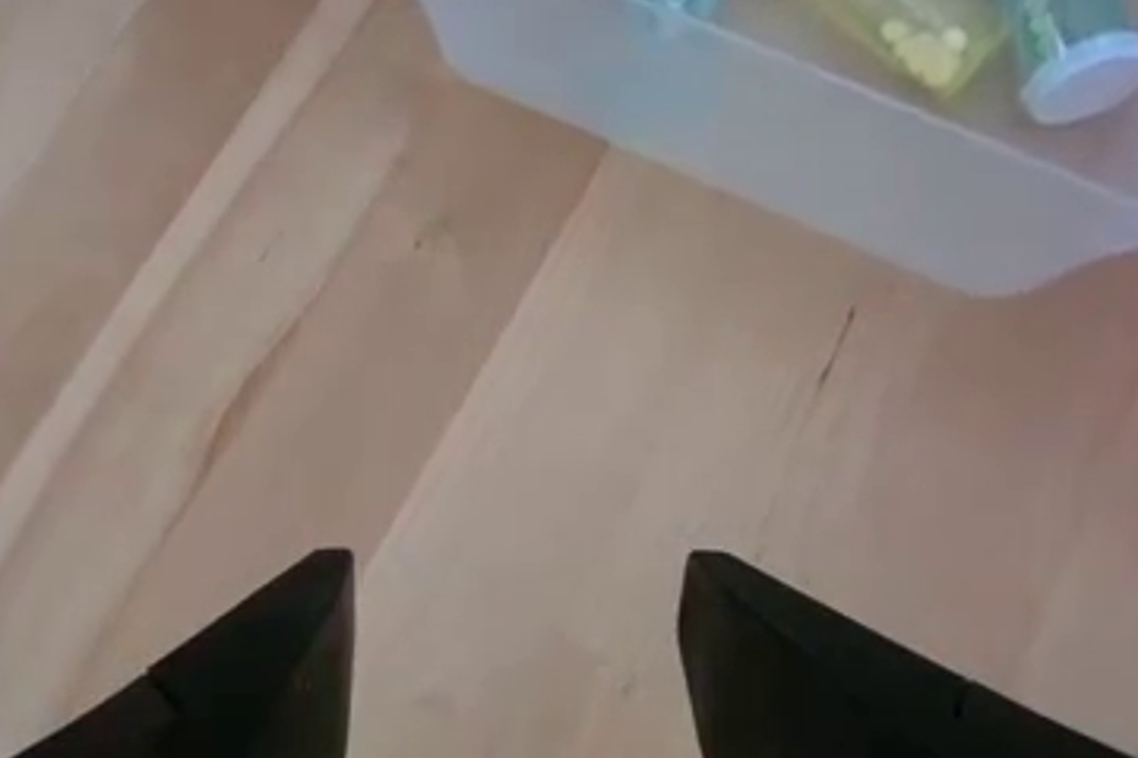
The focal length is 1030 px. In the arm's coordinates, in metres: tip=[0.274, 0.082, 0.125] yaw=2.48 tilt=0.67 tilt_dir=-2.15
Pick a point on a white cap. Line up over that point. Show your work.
White cap: pixel (1092, 77)
Spot straight below the gripper: (511, 700)
Gap right in the image ≈ 0.143 m
Gap up in the image ≈ 0.140 m
Image right, in the arm's axes = (cos(yaw), sin(yaw)) = (cos(2.48), sin(2.48)) = (-0.789, 0.614)
Image up, in the arm's axes = (-sin(yaw), cos(yaw)) = (-0.614, -0.789)
Move = gap right · image right + gap up · image up = 0.143 · (-0.789, 0.614) + 0.140 · (-0.614, -0.789) = (-0.199, -0.023) m
Goal = tip + move = (0.274, 0.082) + (-0.199, -0.023) = (0.075, 0.059) m
Length of the move = √((-0.199)² + (-0.023)²) = 0.200 m
Lined up before the move (within 0.02 m)? 0.200 ≥ 0.02, so no
